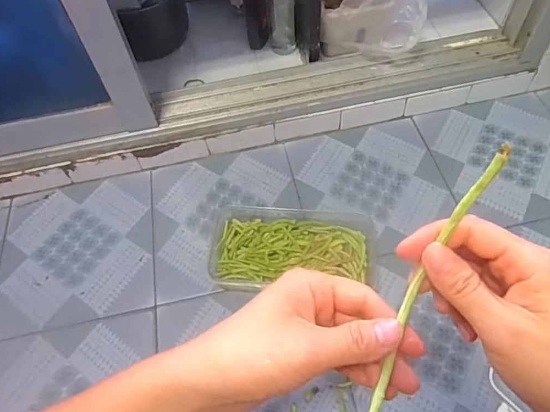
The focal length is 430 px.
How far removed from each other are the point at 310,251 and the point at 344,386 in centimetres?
21.6

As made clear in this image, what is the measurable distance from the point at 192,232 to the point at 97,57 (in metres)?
0.371

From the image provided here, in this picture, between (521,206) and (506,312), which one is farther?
(521,206)

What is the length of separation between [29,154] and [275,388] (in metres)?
0.795

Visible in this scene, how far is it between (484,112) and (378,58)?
272mm

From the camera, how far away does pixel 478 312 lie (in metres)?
0.235

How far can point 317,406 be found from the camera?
2.366 feet

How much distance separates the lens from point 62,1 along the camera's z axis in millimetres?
599

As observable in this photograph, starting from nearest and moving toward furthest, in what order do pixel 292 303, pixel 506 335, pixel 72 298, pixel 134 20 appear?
1. pixel 506 335
2. pixel 292 303
3. pixel 72 298
4. pixel 134 20

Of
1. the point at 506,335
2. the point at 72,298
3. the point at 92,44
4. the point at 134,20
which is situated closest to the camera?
the point at 506,335

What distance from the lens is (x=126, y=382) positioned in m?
0.250

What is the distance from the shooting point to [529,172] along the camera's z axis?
87.6cm

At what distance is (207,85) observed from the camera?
916mm

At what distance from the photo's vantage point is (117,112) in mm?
802

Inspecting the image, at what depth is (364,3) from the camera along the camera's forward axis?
2.784 ft

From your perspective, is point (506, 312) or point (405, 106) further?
point (405, 106)

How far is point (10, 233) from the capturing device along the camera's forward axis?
34.40 inches

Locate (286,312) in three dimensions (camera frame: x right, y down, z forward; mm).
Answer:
(6, 56, 252)

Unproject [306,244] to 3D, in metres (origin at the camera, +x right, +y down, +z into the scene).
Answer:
(0.055, 0.063, 0.809)

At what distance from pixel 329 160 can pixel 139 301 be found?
0.463 metres

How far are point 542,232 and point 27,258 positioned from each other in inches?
38.19

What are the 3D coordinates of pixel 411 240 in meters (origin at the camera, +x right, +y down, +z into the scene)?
(0.079, 0.018, 0.258)

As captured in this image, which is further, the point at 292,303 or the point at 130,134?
the point at 130,134
